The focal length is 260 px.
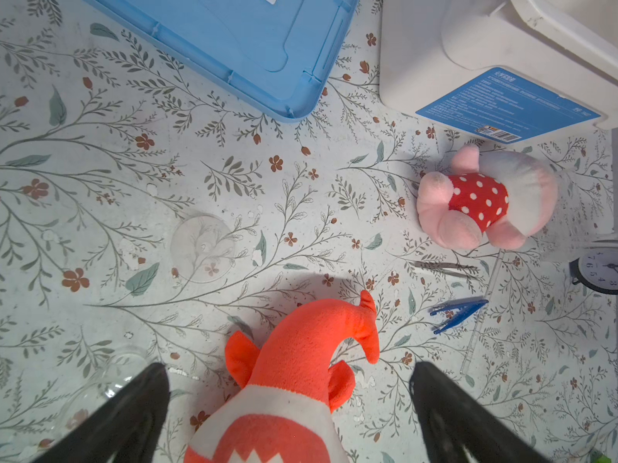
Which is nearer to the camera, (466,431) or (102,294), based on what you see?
(466,431)

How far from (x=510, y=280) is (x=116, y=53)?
1.896 feet

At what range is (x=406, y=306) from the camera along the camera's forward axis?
1.132 feet

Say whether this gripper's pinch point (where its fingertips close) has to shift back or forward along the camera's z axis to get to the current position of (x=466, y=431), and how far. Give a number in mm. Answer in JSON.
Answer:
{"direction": "back", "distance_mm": 21}

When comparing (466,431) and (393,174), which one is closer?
(466,431)

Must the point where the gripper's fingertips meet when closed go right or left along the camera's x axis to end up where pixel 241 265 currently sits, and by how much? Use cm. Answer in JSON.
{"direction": "left", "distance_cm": 6.4}

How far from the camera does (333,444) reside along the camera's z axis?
209 millimetres

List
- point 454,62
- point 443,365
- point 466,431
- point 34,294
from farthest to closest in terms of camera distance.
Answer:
point 443,365
point 454,62
point 34,294
point 466,431

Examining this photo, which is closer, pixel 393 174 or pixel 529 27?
pixel 529 27

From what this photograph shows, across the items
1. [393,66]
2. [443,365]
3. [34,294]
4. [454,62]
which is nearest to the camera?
[34,294]

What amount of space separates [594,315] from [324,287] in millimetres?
555

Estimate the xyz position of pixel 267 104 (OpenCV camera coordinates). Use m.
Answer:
(-0.047, -0.129, 0.280)

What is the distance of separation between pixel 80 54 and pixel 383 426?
48.1 centimetres

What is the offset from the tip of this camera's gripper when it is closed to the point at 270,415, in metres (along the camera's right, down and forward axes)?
(-0.022, 0.077, 0.098)

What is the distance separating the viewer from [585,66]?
243 mm

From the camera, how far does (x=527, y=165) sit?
33.5 cm

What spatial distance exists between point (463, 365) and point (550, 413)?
21.1 cm

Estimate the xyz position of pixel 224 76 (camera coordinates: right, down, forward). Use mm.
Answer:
(-88, -150, 263)

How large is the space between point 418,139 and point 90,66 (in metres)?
0.379

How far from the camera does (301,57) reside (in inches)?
11.70

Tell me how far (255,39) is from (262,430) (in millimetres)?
342

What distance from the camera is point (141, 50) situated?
23.7 cm

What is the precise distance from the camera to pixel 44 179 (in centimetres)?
20.3

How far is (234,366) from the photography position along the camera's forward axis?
0.233 meters

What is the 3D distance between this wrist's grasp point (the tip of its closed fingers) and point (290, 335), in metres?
0.141

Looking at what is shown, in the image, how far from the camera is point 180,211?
24.4 cm

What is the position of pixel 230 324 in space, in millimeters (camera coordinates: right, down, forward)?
(-79, 86, 256)
